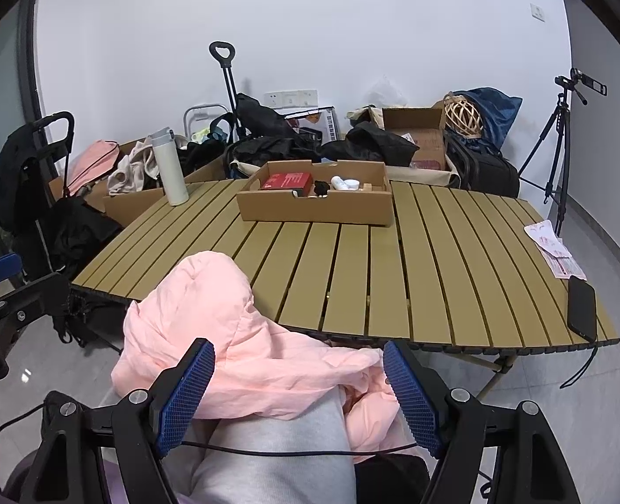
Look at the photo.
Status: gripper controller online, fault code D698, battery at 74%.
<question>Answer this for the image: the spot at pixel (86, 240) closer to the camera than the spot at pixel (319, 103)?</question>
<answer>Yes</answer>
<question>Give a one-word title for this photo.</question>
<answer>Clutter</answer>
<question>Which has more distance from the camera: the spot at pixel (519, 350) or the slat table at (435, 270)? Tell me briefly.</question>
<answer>Looks like the slat table at (435, 270).</answer>
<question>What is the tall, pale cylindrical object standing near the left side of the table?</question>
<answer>A bottle or tumbler</answer>
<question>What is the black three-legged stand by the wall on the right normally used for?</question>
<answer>Holding a camera or phone steady</answer>
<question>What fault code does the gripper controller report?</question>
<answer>The gripper controller reports fault code D698.</answer>
